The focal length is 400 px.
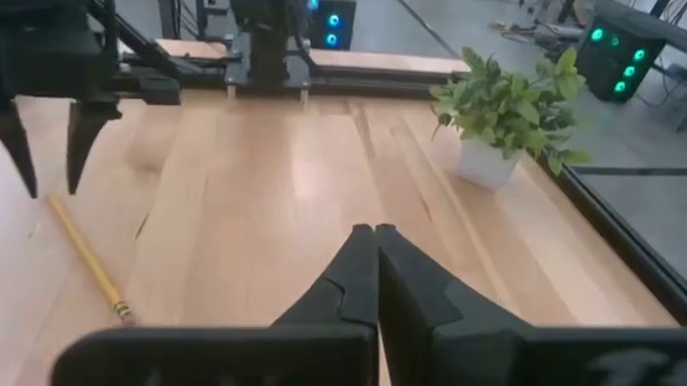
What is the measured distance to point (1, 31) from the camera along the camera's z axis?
0.243 m

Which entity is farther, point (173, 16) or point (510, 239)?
point (173, 16)

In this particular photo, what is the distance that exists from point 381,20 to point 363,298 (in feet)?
13.882

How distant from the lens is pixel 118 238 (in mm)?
357

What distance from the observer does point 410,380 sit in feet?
0.244

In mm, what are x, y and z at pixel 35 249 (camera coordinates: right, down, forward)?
(-262, 48, 336)

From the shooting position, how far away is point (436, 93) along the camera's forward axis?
48.1 centimetres

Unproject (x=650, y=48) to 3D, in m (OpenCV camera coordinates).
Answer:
(2.168, -1.019, 2.794)

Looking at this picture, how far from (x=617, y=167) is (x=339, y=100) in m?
2.270

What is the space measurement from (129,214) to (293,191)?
0.163m

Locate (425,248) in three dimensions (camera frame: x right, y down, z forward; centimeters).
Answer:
(8.0, 5.4, 39.8)

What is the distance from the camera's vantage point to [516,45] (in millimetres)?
3728

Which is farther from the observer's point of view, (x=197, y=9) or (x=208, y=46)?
(x=197, y=9)

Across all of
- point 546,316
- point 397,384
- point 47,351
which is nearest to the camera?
point 397,384

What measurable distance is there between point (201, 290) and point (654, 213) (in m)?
2.328

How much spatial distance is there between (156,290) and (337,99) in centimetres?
39.6

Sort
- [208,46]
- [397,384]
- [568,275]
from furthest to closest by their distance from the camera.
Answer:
[208,46] → [568,275] → [397,384]

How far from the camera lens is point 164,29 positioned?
1738 mm

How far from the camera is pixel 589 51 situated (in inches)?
123.49

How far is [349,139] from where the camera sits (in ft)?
1.752

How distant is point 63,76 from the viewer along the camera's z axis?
0.784 feet

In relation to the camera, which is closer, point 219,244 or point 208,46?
point 219,244

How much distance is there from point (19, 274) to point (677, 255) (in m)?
2.246
